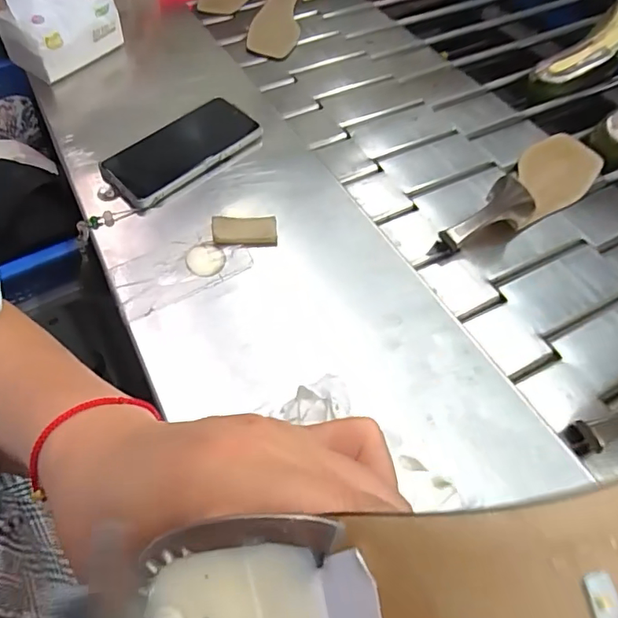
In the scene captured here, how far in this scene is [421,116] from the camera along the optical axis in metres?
0.649

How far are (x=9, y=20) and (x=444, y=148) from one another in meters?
0.546

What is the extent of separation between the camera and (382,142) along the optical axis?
61.3cm

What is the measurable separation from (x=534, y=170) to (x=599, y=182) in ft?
0.253

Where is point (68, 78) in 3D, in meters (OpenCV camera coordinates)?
(-0.299, -0.287, 0.545)

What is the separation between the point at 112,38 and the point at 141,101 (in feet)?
0.314

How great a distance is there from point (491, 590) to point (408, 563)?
0.64 inches

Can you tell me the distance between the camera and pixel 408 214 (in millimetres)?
552

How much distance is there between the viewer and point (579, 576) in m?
0.120

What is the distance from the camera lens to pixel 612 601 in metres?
0.120

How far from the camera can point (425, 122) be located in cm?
64.4

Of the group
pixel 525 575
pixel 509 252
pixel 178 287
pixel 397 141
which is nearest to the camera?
pixel 525 575

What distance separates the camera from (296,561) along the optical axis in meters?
0.126

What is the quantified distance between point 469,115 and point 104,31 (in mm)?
484

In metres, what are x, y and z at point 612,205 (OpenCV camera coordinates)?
(0.336, -0.124, 0.603)

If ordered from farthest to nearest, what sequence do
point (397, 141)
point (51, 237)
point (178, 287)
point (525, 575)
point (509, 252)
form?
point (397, 141)
point (509, 252)
point (51, 237)
point (178, 287)
point (525, 575)

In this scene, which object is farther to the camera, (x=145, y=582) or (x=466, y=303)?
(x=466, y=303)

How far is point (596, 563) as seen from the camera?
0.397 feet

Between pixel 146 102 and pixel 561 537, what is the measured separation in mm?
591

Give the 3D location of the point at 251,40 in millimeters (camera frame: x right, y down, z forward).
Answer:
(-87, -409, 694)

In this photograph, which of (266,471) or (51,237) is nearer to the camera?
(266,471)

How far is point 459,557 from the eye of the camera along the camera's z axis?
11.9 cm

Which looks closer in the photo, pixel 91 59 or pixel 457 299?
pixel 457 299
